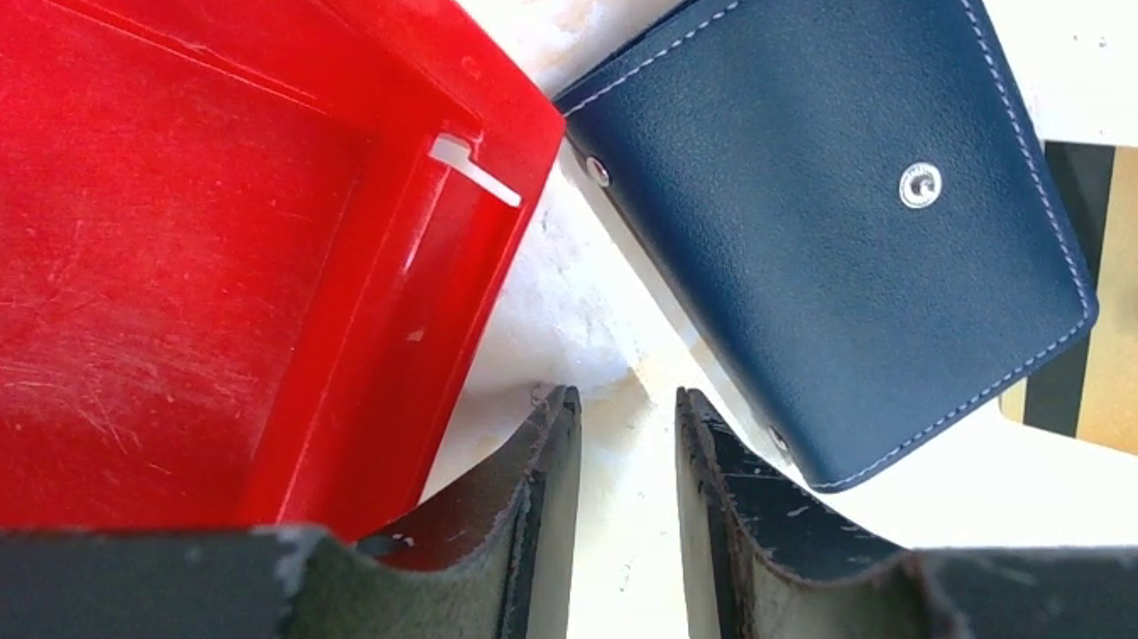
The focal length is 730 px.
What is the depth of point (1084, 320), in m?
0.154
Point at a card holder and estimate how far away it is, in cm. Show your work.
Position in the image: (800, 125)
Endpoints: (680, 303), (1012, 78)
Size in the image = √((1012 − 680)² + (303 − 78)²) = 401 px
Actual size ≈ 7.7 cm
Distance from the camera = focal length × actual size / size in the image = 730 × 7.7 / 401 = 14.0 cm
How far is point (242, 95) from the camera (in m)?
0.124
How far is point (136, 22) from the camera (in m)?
0.116
